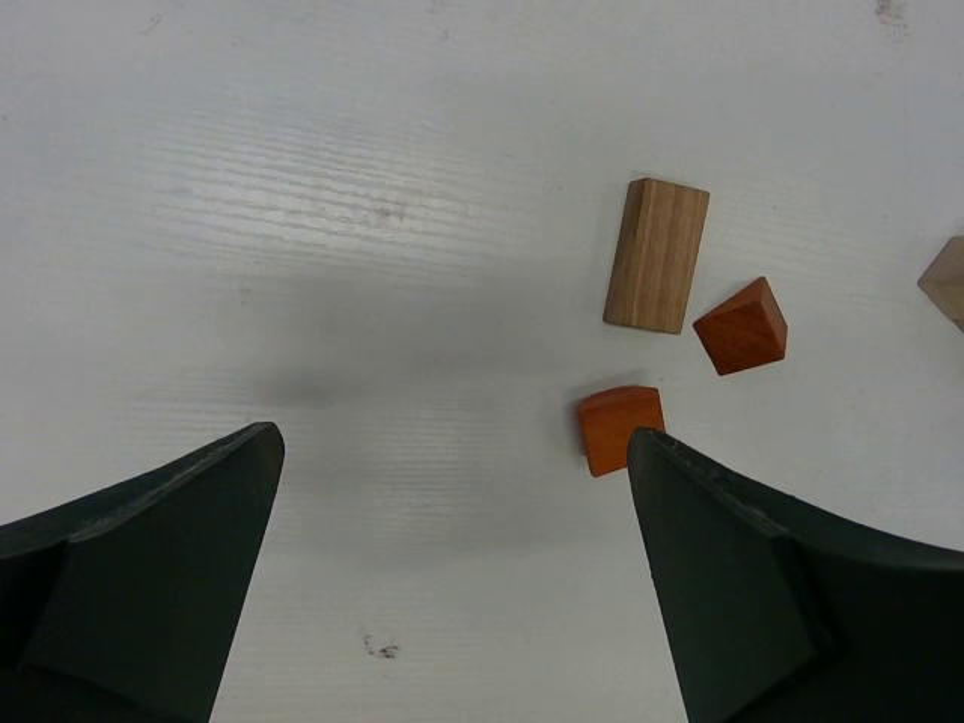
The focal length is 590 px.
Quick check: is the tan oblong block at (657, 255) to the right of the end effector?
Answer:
Yes.
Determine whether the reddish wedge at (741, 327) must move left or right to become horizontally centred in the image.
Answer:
Left.
